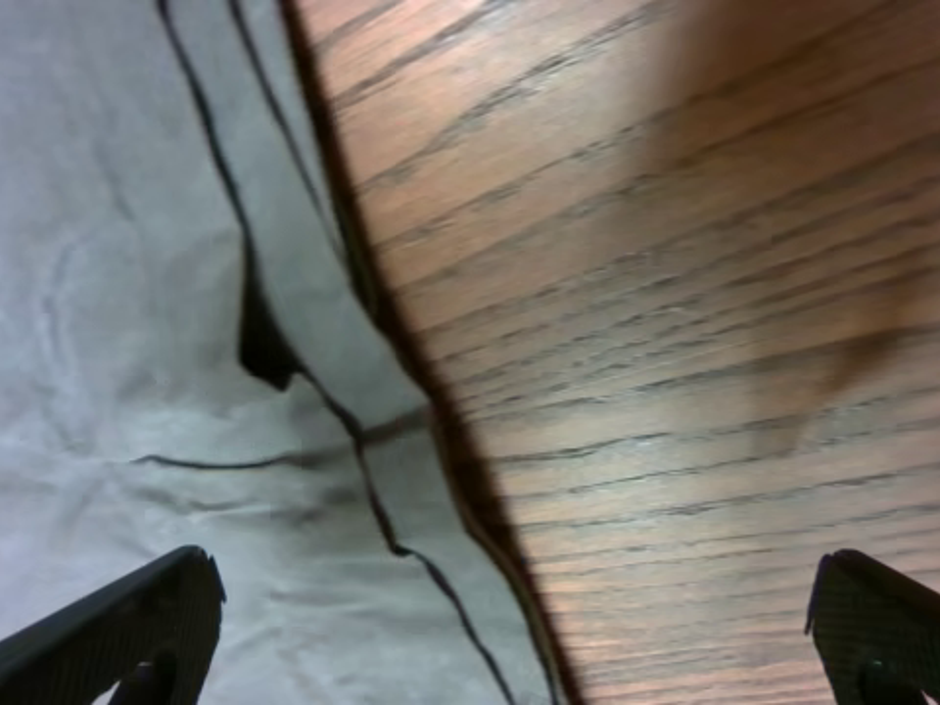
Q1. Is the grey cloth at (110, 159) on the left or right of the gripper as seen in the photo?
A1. Left.

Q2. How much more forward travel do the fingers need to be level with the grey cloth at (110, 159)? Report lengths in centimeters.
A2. 4cm.

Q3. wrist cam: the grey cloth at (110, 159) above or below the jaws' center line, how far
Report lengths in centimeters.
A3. Up by 6cm.

